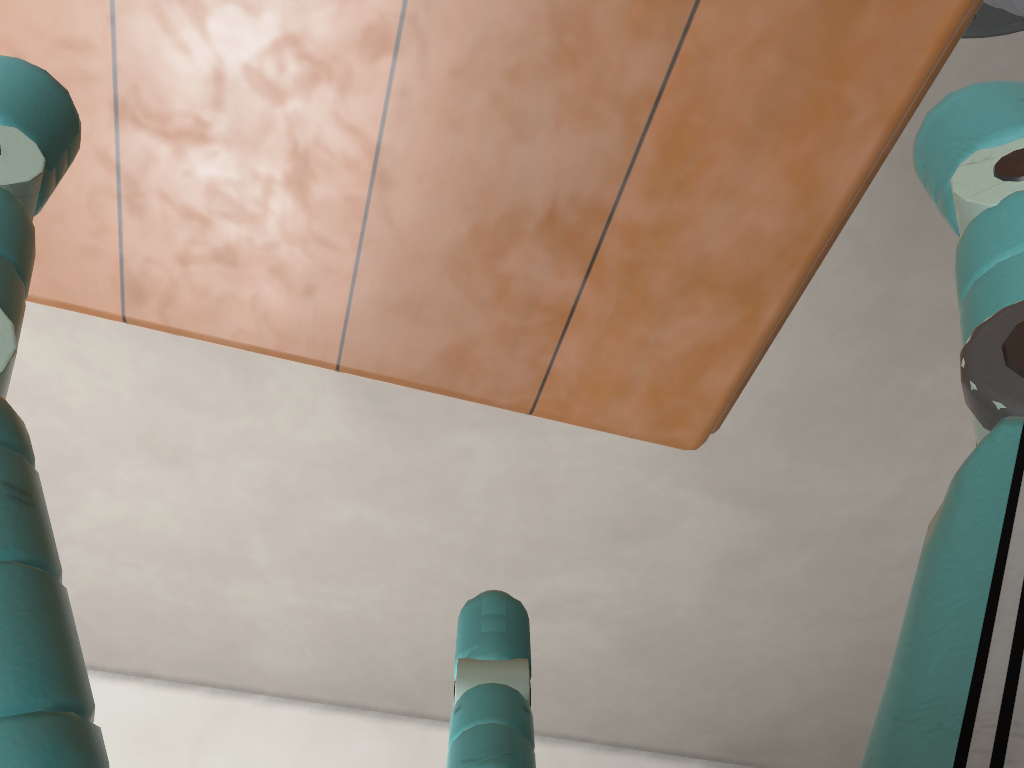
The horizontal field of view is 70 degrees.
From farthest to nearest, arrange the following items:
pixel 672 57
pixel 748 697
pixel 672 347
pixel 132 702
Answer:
pixel 748 697, pixel 132 702, pixel 672 347, pixel 672 57

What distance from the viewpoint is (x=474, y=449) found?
1.694 metres

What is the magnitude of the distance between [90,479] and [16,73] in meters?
1.924

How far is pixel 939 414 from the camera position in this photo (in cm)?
163.2

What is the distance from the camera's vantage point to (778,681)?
2.300m

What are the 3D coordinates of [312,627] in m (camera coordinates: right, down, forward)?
(-0.583, 0.712, 2.119)

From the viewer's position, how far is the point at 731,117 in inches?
15.61

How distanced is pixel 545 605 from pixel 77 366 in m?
1.323

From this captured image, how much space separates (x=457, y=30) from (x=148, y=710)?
2.435m

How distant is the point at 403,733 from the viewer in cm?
237.7

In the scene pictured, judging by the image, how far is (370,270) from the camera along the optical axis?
0.453 m

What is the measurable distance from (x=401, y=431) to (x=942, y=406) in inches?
47.87

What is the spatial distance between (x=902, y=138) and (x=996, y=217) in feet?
4.539

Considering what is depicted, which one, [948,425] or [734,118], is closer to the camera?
[734,118]

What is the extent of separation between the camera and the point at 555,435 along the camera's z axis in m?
1.668

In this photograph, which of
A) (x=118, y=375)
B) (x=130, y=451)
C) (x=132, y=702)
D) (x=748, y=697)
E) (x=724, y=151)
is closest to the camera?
(x=724, y=151)

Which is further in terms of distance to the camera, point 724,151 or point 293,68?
point 724,151

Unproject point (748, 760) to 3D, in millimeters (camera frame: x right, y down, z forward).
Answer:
(854, 1360, 2617)

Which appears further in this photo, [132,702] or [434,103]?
[132,702]

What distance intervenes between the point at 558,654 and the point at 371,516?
2.594ft

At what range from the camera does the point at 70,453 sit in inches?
66.88

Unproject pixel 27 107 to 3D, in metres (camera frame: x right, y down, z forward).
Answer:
(-0.065, -0.037, 0.097)

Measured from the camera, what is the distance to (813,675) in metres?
2.279
